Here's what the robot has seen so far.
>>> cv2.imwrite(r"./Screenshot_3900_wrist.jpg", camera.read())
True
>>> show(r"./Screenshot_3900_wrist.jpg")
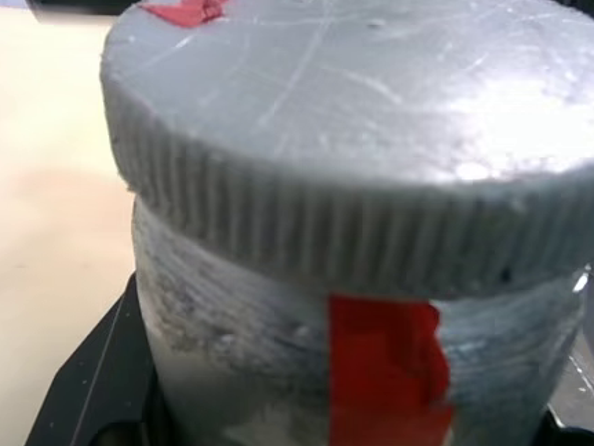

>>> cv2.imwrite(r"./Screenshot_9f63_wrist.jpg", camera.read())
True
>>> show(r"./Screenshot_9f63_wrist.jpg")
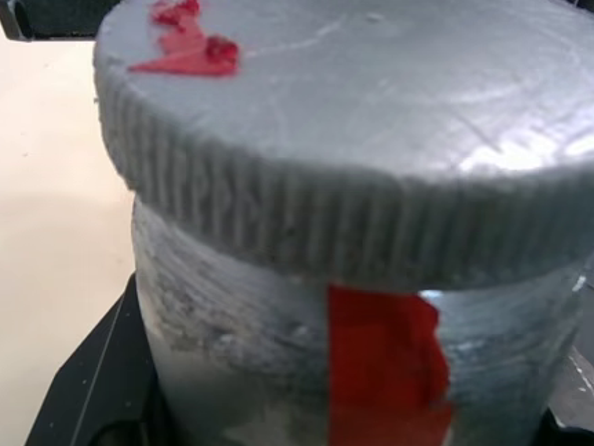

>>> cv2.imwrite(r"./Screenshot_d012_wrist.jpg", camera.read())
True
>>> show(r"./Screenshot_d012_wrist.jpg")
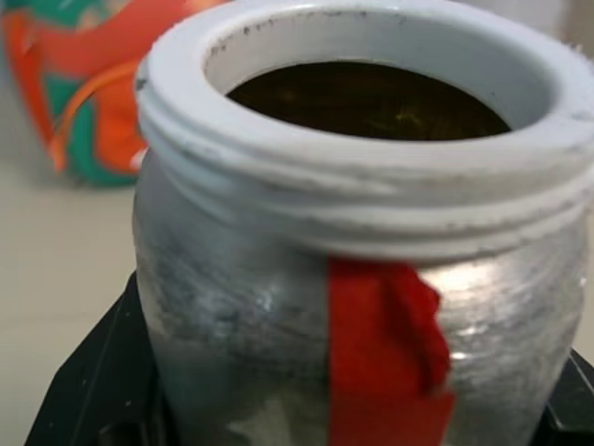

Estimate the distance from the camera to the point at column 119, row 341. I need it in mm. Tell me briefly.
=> Depth: 66 mm.
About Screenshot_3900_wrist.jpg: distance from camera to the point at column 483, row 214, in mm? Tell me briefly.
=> It's 48 mm away.
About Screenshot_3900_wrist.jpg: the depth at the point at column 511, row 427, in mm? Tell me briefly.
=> About 58 mm from the camera.
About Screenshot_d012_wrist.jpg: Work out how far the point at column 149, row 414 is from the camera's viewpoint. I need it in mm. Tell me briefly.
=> Depth: 59 mm.
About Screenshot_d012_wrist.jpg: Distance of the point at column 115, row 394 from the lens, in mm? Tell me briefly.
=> Close to 60 mm.
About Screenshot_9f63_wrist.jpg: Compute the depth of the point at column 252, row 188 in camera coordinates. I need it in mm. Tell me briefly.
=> Roughly 50 mm from the viewpoint.
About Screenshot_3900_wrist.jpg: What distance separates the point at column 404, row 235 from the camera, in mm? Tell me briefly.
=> The point at column 404, row 235 sits about 49 mm away.
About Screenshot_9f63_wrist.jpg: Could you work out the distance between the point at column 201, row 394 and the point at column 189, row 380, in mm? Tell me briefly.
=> 2 mm
